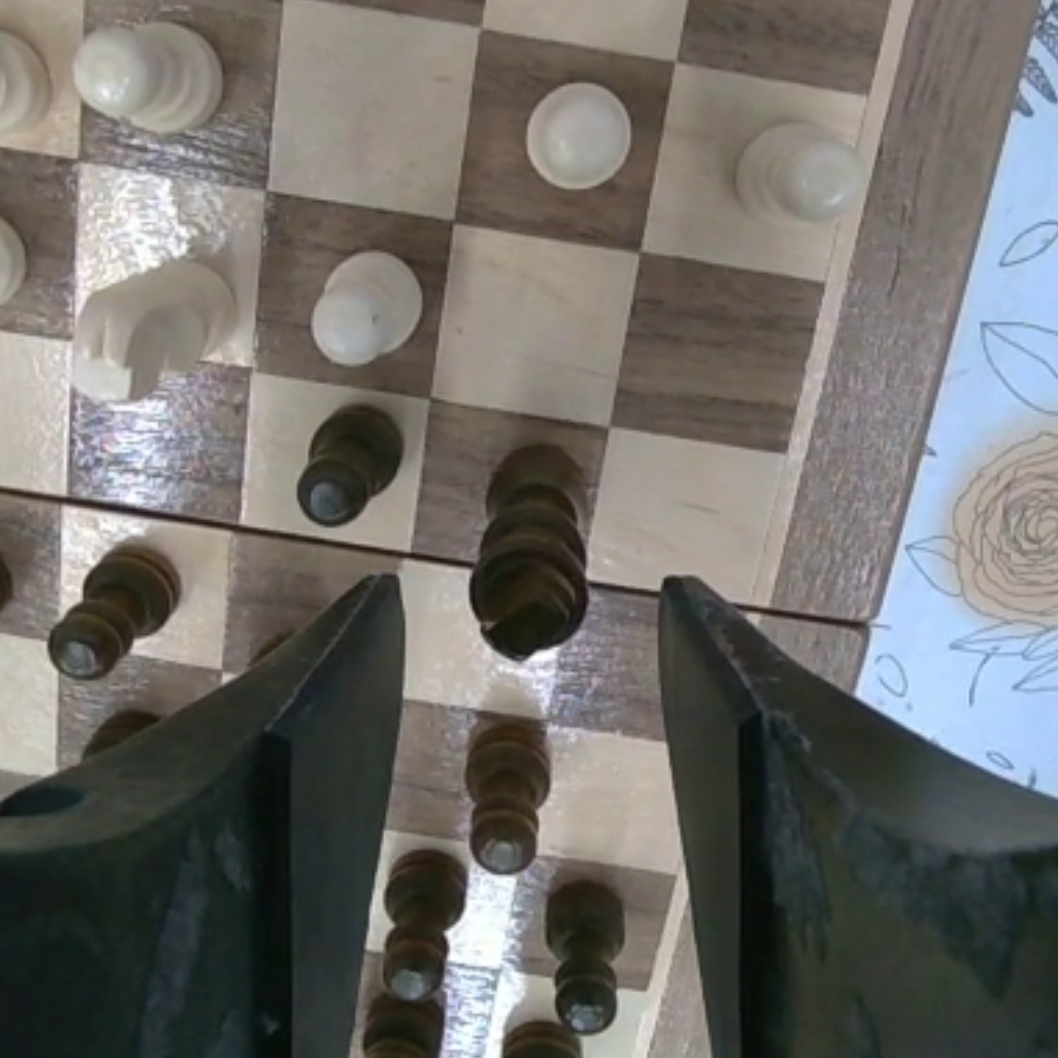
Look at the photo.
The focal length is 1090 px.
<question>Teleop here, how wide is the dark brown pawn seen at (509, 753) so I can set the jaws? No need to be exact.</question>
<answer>Roughly 13 mm</answer>
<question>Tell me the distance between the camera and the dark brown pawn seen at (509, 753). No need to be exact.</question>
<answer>Roughly 197 mm</answer>
